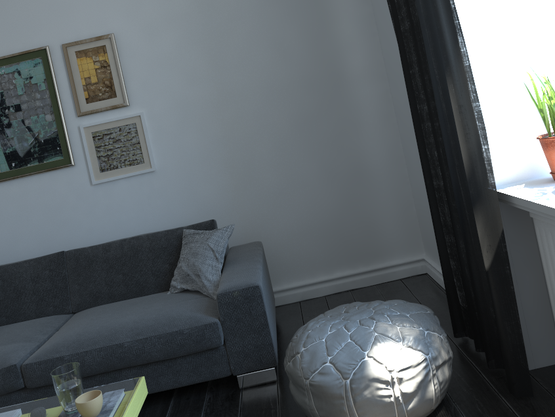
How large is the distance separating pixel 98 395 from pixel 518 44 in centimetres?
206

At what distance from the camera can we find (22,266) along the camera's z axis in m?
3.60

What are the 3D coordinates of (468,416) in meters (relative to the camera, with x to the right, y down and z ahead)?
(0.71, 0.76, 2.28)

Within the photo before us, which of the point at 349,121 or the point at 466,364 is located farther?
the point at 349,121

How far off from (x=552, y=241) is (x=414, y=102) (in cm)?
93

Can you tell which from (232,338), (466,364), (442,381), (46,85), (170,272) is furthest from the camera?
(46,85)

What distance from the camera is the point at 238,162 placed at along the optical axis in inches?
153

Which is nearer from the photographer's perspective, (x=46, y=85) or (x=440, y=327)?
(x=440, y=327)

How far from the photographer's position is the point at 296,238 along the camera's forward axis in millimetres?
3983

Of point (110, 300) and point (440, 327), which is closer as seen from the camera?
point (440, 327)

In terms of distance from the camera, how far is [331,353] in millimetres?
2285

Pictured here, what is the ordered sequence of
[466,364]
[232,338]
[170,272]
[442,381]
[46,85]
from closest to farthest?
[442,381] < [466,364] < [232,338] < [170,272] < [46,85]

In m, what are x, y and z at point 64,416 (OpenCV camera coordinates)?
(-3.75, 3.61, 10.77)

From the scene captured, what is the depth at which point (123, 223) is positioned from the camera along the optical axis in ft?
12.9

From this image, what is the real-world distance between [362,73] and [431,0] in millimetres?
1754

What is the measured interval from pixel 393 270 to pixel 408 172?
67cm

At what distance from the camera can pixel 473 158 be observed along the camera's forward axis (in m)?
2.15

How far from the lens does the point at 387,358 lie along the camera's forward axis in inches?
87.1

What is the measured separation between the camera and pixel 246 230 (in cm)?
397

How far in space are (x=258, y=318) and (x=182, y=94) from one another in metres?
1.70

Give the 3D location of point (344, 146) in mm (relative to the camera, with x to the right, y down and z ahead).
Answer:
(451, -417, 3897)

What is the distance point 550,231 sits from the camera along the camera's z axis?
205 centimetres

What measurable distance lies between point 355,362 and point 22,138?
277 cm
